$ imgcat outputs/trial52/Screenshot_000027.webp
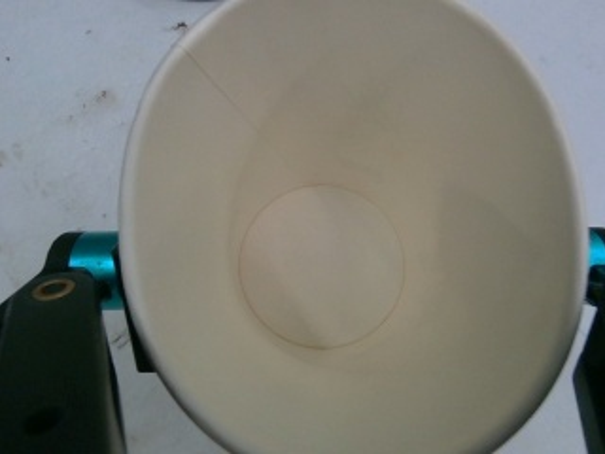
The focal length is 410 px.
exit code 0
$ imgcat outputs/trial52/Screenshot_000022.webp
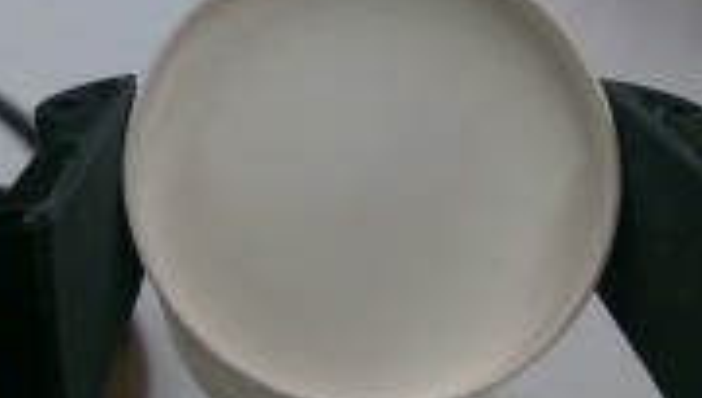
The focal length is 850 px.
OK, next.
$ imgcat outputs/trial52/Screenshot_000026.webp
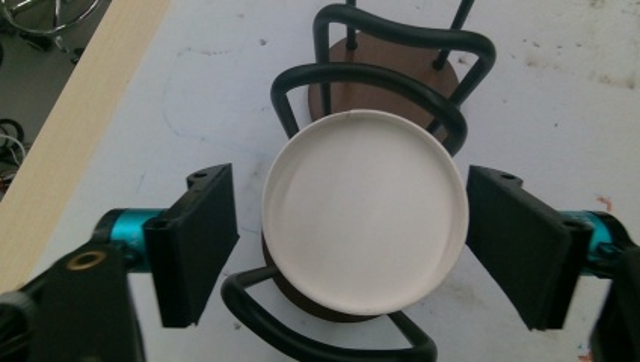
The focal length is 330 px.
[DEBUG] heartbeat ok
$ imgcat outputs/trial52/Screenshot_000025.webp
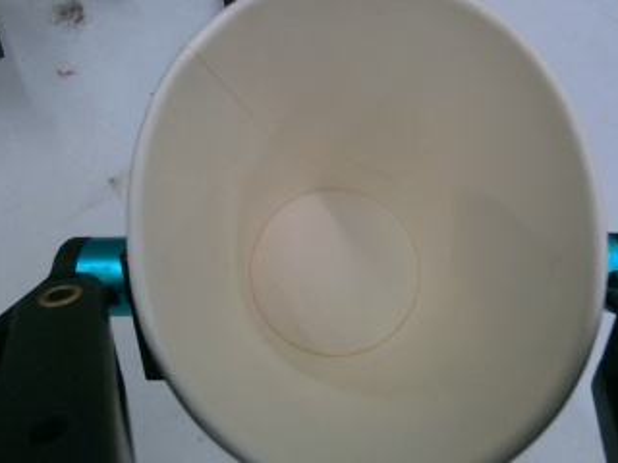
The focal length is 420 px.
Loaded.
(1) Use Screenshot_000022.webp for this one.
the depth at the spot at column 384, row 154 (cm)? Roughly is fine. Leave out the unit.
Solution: 9
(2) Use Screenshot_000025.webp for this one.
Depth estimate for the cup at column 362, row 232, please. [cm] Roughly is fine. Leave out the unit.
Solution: 12
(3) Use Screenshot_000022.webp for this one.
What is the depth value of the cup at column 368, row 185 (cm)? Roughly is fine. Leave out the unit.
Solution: 9
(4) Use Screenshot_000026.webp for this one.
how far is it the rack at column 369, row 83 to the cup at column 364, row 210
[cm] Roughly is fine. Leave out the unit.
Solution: 4
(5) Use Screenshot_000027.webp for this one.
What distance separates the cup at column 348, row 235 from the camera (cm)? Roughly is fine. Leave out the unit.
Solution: 13
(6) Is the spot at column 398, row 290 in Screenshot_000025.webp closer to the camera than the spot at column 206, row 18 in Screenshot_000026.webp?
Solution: Yep
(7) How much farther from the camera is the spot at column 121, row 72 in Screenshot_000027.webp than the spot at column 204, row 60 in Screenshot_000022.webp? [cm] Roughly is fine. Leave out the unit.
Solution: 10
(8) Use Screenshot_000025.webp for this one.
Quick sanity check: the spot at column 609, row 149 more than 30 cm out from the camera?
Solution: Nope
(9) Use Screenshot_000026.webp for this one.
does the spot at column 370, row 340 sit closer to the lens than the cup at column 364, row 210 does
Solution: Nope
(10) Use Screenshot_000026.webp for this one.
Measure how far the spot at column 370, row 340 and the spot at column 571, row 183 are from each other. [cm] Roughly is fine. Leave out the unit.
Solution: 17
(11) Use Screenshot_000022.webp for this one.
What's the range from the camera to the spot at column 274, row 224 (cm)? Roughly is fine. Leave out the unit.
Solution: 8
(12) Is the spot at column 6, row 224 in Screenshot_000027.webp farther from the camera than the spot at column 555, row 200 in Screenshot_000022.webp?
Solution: Yep
